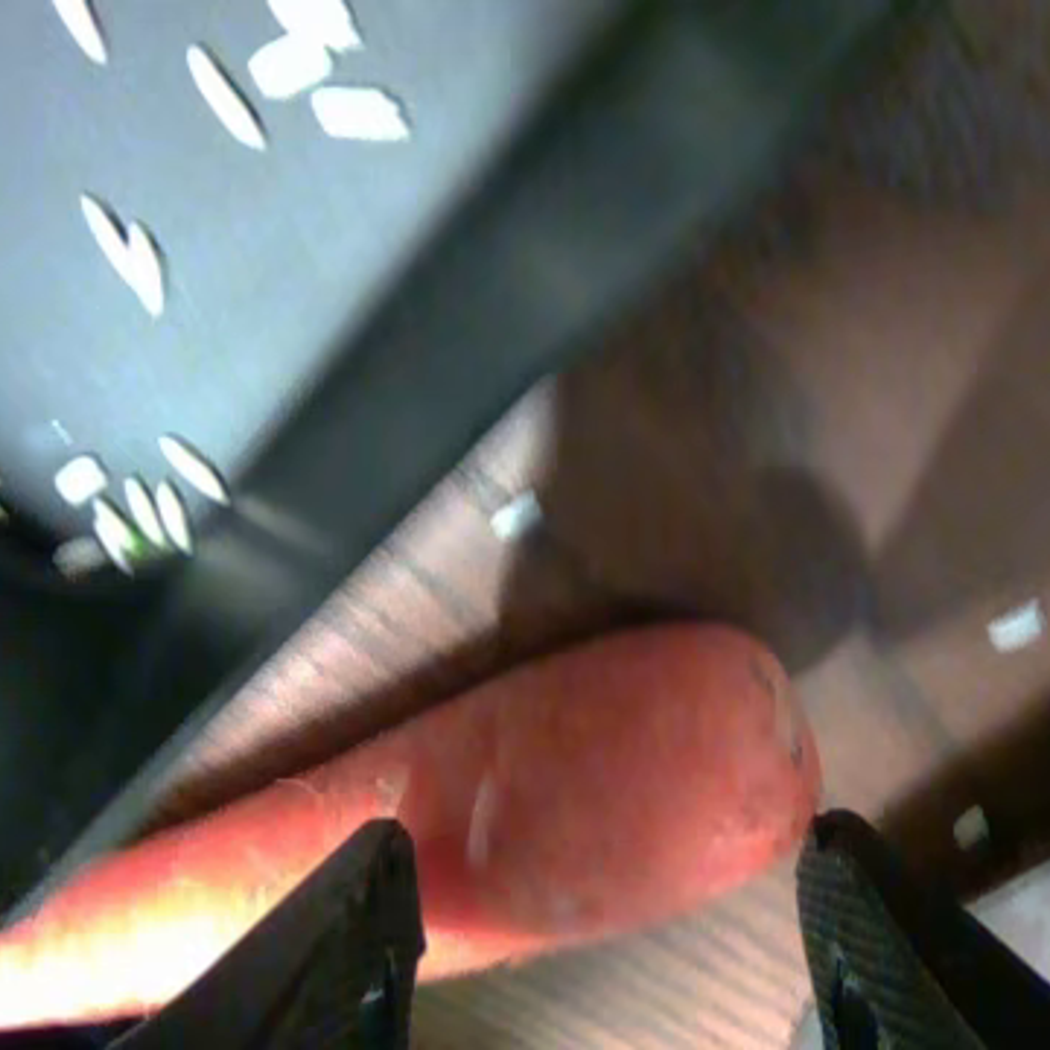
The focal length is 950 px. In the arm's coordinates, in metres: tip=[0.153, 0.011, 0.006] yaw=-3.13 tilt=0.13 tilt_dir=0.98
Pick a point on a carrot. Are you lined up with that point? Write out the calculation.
Carrot: pixel (599, 786)
Where the gripper would land: (601, 861)
Gap right in the picture ~ -0.001 m
Gap up in the picture ~ 0.006 m
Picture right, in the arm's axes = (cos(yaw), sin(yaw)) = (cos(-3.13), sin(-3.13)) = (-1.000, -0.012)
Picture up, in the arm's axes = (-sin(yaw), cos(yaw)) = (0.012, -1.000)
Move = gap right * picture right + gap up * picture up = -0.001 * (-1.000, -0.012) + 0.006 * (0.012, -1.000) = (0.001, -0.006) m
Target = tip + move = (0.153, 0.011) + (0.001, -0.006) = (0.154, 0.005) m
Length of the move = sqrt(0.001**2 + (-0.006)**2) = 0.006 m
Lined up (within 0.02 m)? 0.006 < 0.02, so yes
